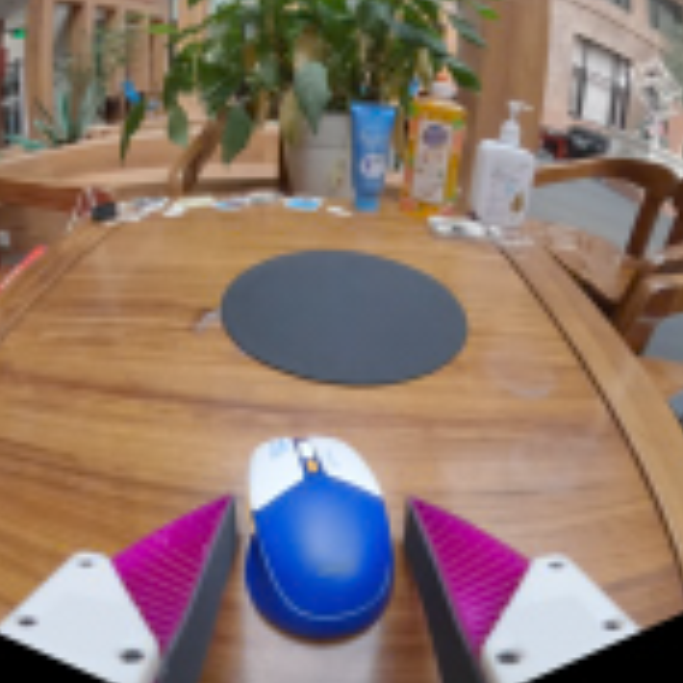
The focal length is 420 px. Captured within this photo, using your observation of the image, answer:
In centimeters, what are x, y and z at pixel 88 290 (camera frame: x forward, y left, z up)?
(36.1, 24.8, 5.1)

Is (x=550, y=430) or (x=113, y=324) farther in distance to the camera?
(x=113, y=324)

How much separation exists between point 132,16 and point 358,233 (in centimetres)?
743.4

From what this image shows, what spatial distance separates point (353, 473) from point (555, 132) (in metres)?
7.185

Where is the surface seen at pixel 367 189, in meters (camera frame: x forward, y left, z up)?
(0.579, -0.040, 0.218)

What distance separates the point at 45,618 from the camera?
6.1 centimetres

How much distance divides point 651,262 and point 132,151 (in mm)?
2278

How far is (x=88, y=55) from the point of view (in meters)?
4.052

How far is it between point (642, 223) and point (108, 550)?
1.619 m

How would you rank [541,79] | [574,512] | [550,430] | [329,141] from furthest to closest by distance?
1. [541,79]
2. [329,141]
3. [550,430]
4. [574,512]

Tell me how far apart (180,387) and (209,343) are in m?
0.051

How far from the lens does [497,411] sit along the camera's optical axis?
274 millimetres

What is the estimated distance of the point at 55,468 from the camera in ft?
0.645

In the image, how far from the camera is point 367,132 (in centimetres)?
53.2

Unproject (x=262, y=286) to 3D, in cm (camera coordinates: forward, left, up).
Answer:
(38.0, 7.2, 5.1)

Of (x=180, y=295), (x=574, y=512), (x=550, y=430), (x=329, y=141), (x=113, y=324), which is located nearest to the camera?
(x=574, y=512)

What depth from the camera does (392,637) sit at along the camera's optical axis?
14.9 cm

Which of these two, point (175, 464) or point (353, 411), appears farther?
point (353, 411)

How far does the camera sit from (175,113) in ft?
3.196

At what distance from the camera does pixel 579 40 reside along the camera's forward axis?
476.2 centimetres

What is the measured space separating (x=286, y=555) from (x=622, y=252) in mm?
1466

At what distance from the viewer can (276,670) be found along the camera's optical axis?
0.430 feet

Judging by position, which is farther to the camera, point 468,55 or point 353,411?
point 468,55
